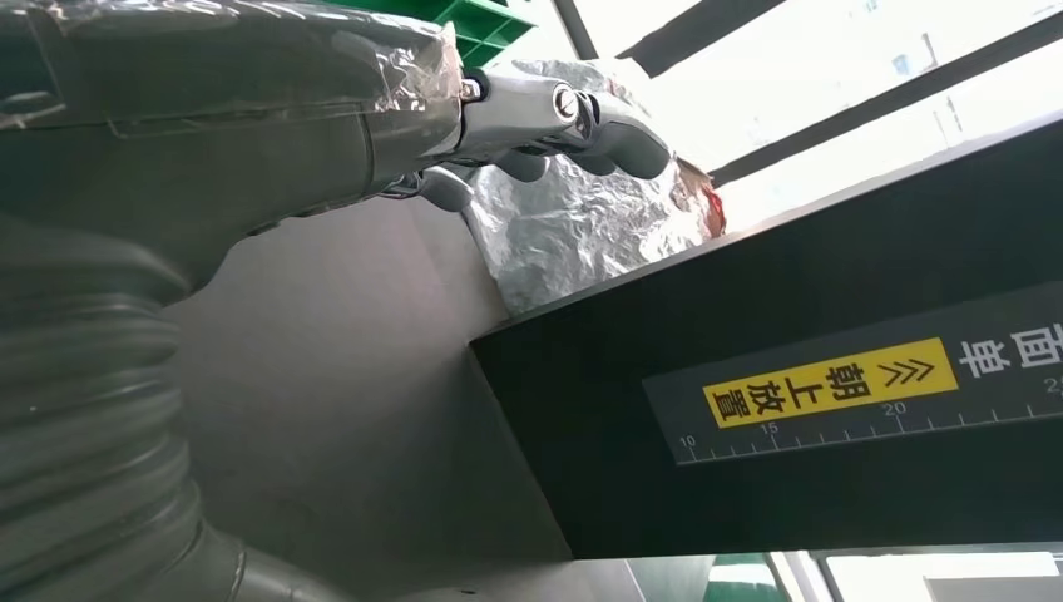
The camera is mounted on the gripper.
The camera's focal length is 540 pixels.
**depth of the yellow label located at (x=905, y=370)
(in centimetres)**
20.7 centimetres.

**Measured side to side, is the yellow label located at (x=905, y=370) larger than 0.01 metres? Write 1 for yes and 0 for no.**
1

